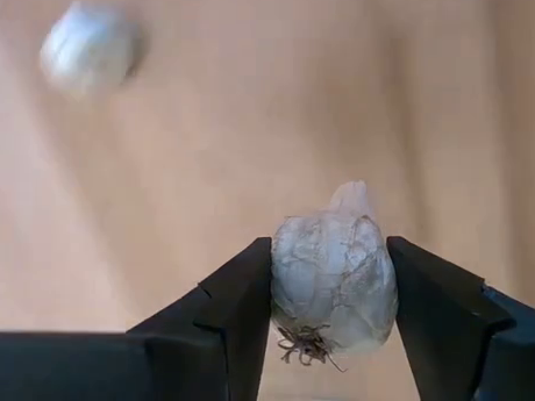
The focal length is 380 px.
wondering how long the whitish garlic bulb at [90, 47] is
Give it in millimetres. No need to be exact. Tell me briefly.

At its longest, the whitish garlic bulb at [90, 47] measures roughly 49 mm.

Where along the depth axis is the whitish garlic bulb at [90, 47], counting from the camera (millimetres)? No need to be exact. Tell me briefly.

The depth of the whitish garlic bulb at [90, 47] is 160 mm.

